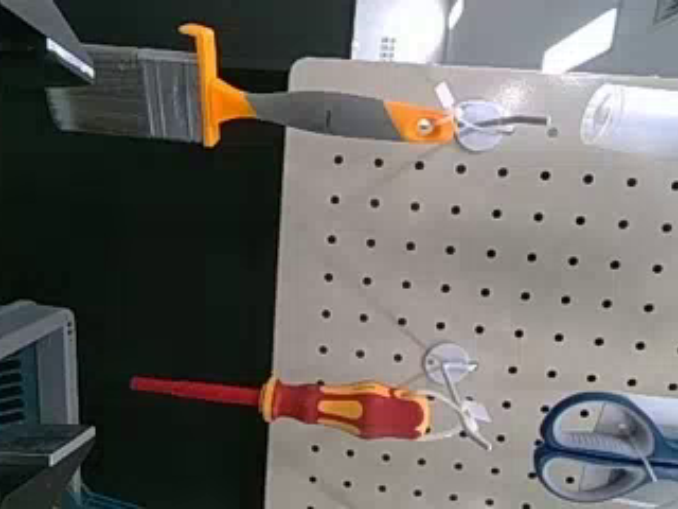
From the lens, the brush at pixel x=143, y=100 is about 10.2 inches away.
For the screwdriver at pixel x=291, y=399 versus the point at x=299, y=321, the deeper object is the point at x=299, y=321.
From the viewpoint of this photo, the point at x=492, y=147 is 12.8 inches away.
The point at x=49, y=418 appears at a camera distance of 10.7 inches.
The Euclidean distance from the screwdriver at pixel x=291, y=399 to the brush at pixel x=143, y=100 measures 7.7 inches.
